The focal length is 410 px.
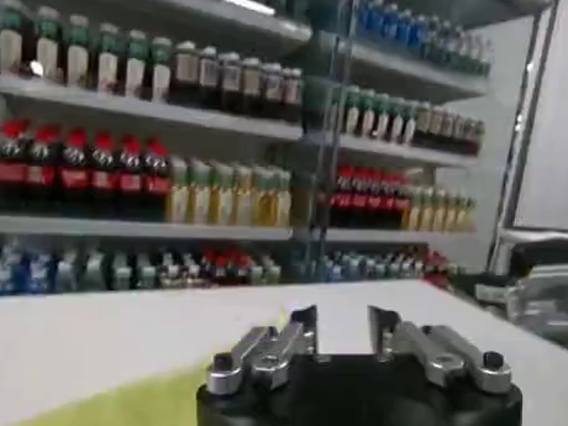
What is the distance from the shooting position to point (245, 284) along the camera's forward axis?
4.805 ft

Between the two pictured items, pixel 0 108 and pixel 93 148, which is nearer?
pixel 93 148

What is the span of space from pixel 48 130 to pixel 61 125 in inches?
7.71

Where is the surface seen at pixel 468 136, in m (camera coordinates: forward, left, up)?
(1.818, -0.856, 0.355)

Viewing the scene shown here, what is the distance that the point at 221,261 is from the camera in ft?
4.62

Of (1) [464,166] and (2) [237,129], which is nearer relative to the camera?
(2) [237,129]

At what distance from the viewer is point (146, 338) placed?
0.46m

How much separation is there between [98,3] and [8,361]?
4.360 ft

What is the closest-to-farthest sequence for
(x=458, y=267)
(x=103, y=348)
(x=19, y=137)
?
1. (x=103, y=348)
2. (x=19, y=137)
3. (x=458, y=267)

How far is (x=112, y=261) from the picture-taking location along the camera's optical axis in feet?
4.46

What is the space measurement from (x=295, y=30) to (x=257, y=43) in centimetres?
21.3

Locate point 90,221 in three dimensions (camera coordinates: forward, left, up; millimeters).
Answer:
(1193, 538, -25)

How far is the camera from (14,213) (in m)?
1.16

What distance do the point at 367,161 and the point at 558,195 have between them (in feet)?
7.02

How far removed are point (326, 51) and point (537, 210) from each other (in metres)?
2.57

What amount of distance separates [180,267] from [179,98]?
547 mm

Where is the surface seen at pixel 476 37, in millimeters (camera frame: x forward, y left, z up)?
(1718, -843, 770)

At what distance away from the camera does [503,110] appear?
235.5 cm

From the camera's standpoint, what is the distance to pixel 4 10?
43.13 inches

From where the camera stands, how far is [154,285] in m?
1.35

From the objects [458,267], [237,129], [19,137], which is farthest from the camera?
[458,267]

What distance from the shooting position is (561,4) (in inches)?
105.57

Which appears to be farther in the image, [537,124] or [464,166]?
[537,124]
